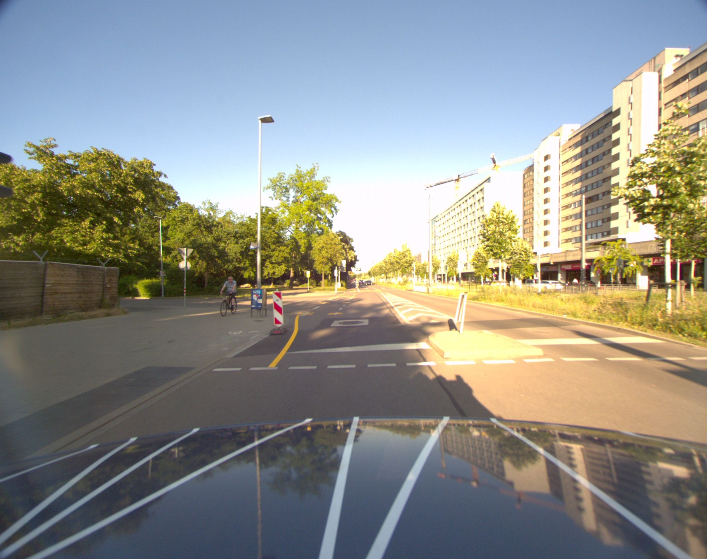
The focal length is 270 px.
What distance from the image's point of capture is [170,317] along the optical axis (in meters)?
12.3

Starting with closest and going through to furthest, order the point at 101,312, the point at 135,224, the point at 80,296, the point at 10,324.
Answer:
the point at 10,324 < the point at 80,296 < the point at 101,312 < the point at 135,224

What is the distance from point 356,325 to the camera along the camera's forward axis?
9948mm

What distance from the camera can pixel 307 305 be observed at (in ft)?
59.2

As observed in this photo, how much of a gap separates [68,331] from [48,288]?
2.28 m

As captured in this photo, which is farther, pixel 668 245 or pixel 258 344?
pixel 668 245

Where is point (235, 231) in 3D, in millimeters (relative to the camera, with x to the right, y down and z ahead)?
(-13521, -5529, 30979)

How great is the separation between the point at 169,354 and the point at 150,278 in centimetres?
3443

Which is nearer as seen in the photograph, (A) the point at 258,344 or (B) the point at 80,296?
(A) the point at 258,344

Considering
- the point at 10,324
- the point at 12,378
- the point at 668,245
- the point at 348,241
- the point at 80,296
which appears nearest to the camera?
the point at 12,378

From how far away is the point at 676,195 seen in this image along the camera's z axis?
726 centimetres

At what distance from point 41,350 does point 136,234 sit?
41.0 m

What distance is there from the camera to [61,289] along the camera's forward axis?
10.2 meters

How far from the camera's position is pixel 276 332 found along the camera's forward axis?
8.87 m

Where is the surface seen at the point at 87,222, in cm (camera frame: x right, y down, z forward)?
(-1225, -263, 1251)

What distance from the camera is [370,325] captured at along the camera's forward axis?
9.90m

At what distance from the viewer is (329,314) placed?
1345 centimetres

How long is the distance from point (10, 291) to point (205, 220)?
22531 millimetres

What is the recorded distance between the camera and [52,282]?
9878 mm

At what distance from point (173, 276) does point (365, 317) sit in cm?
2683

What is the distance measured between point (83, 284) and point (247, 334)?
8104 millimetres

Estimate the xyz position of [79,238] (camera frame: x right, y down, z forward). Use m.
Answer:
(-11.62, -1.75, 11.50)

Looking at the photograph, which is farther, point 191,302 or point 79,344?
point 191,302
